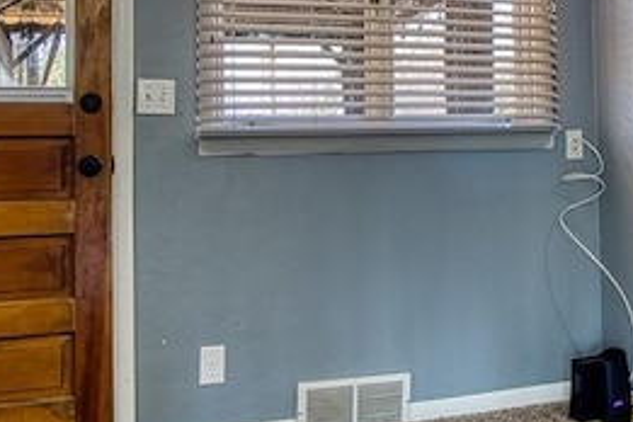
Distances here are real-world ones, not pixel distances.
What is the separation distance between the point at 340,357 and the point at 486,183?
79 centimetres

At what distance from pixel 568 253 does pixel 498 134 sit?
540mm

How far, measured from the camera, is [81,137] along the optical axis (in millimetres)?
2756

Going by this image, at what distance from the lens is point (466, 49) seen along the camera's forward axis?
2.96m

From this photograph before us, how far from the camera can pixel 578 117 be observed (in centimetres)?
307

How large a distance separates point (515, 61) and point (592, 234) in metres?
0.73

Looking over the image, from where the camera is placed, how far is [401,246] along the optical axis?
117 inches

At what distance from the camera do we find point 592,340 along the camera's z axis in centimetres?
313

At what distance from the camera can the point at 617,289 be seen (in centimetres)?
301

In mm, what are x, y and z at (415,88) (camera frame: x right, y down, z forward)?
(351, -431, 2904)

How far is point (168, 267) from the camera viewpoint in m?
2.83

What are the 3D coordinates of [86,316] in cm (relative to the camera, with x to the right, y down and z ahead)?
(-69, 31, 281)

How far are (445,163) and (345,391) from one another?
33.4 inches

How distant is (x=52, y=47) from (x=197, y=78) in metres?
0.44

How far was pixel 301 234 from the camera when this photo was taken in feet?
9.54

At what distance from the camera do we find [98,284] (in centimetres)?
281

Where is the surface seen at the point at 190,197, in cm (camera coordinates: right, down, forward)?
(-39, -5, 283)

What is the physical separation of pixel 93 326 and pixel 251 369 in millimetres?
508
